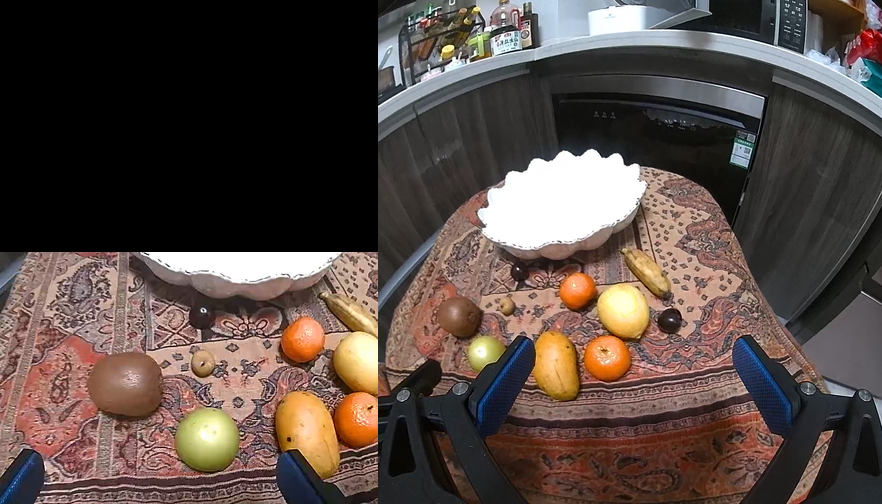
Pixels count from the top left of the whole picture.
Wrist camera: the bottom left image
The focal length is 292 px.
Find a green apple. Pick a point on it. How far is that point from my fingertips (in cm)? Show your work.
Where the fingertips would meet: pixel (159, 445), depth ≈ 13.1 cm
Green apple: pixel (207, 439), depth ≈ 19.6 cm
Forward = object depth − fingertip depth = 19.6 − 13.1 = 6.5 cm
Right of the fingertips ≈ 3.3 cm
Down from the fingertips ≈ 1.4 cm
Straight-line distance = √(forward² + right² + down²) = √(6.5² + 3.3² + 1.4²) = 7.4 cm
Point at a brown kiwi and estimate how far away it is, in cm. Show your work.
Pixel: (126, 384)
Edge pixels: (87, 385), (162, 385)
Size in pixels = 162 − 87 = 75 px
True size ≈ 6.0 cm
Distance from the camera = focal length × true size ÷ size in pixels = 292 × 6.0 ÷ 75 = 23.4 cm
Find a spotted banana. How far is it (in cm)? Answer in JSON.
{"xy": [356, 316], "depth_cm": 26.7}
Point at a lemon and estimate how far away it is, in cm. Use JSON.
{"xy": [362, 362], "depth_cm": 21.5}
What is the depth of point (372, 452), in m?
0.207
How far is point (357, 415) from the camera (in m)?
0.198
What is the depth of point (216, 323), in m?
0.303
